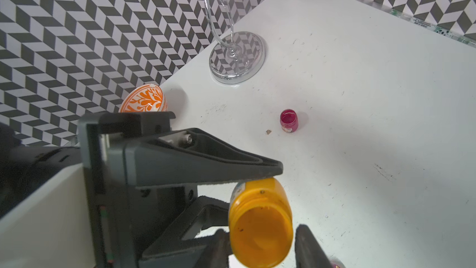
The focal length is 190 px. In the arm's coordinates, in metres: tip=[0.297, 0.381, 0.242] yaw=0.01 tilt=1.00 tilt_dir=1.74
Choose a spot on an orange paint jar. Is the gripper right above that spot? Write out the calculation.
Orange paint jar: pixel (259, 191)
Spot straight below the gripper: (260, 238)
Offset right in the image ≈ 0.003 m
Offset up in the image ≈ 0.019 m
Image right, in the arm's axes = (cos(yaw), sin(yaw)) = (cos(0.01), sin(0.01)) = (1.000, 0.010)
Image up, in the arm's axes = (-sin(yaw), cos(yaw)) = (-0.010, 1.000)
Move = offset right × image right + offset up × image up = 0.003 × (1.000, 0.010) + 0.019 × (-0.010, 1.000) = (0.003, 0.019) m
Goal = tip + move = (0.297, 0.381) + (0.003, 0.019) = (0.300, 0.400) m
Distance to move = √(0.003² + 0.019²) = 0.019 m
Lined up (within 0.02 m)? 0.019 < 0.02, so yes
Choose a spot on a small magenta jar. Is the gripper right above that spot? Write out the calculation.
Small magenta jar: pixel (288, 121)
Spot straight below the gripper: (260, 238)
Offset right in the image ≈ 0.018 m
Offset up in the image ≈ 0.189 m
Image right, in the arm's axes = (cos(yaw), sin(yaw)) = (cos(0.01), sin(0.01)) = (1.000, 0.010)
Image up, in the arm's axes = (-sin(yaw), cos(yaw)) = (-0.010, 1.000)
Move = offset right × image right + offset up × image up = 0.018 × (1.000, 0.010) + 0.189 × (-0.010, 1.000) = (0.016, 0.189) m
Goal = tip + move = (0.297, 0.381) + (0.016, 0.189) = (0.313, 0.570) m
Distance to move = √(0.016² + 0.189²) = 0.190 m
Lined up (within 0.02 m)? 0.190 ≥ 0.02, so no
